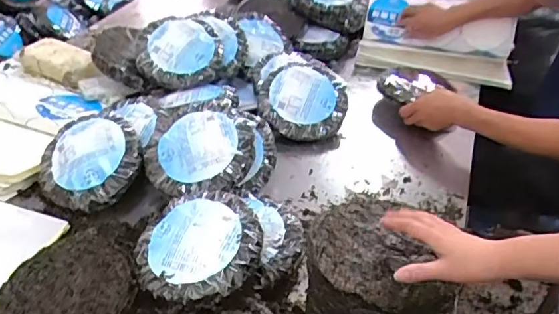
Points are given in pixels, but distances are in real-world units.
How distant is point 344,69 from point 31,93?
2.413ft

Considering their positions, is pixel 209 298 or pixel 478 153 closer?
pixel 209 298

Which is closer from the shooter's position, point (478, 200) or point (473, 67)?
point (478, 200)

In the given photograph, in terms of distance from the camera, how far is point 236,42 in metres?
1.18

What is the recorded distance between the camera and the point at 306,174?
1.01 meters

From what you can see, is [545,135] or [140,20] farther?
[140,20]

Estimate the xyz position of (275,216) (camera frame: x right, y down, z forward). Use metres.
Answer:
(-0.007, 0.100, 0.831)

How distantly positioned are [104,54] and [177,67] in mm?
168

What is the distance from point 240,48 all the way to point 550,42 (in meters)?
1.23

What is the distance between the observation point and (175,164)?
2.876 feet

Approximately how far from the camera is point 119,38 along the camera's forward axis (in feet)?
3.88

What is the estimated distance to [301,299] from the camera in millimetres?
782

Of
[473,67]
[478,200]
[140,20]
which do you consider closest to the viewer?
[478,200]

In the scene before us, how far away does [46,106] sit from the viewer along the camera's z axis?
41.99 inches

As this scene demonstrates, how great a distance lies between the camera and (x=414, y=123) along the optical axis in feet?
3.62

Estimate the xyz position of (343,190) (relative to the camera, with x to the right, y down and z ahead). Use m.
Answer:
(0.126, 0.065, 0.978)

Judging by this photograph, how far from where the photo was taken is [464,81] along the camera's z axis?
1.29m

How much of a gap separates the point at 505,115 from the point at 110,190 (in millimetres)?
763

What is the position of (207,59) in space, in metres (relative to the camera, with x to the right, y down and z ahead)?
(-0.161, -0.217, 1.116)

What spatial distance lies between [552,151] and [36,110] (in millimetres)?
1067

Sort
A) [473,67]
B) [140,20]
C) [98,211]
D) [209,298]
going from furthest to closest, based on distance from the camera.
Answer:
[140,20] → [473,67] → [98,211] → [209,298]

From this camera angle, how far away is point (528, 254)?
522mm

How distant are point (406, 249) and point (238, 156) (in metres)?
0.34
